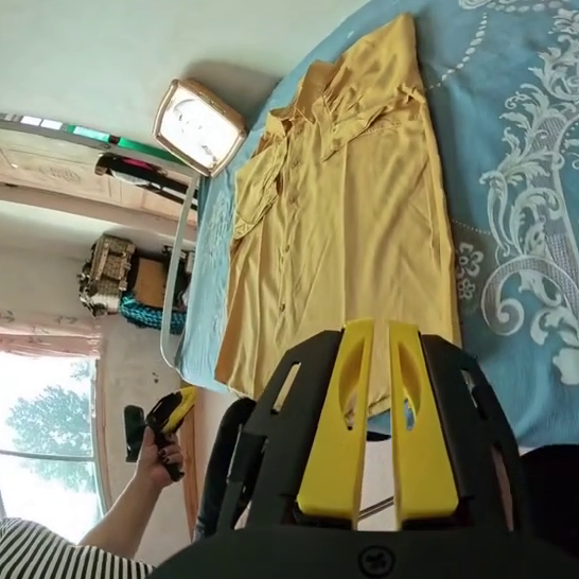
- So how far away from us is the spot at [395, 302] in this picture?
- Estimated at 28 centimeters.
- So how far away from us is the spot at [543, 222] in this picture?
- Estimated at 17 centimeters.
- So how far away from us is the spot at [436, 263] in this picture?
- Estimated at 25 centimeters.
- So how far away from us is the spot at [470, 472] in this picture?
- Estimated at 5 centimeters.
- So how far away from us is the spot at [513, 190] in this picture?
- Estimated at 19 centimeters.
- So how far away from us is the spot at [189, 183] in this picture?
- Estimated at 130 centimeters.
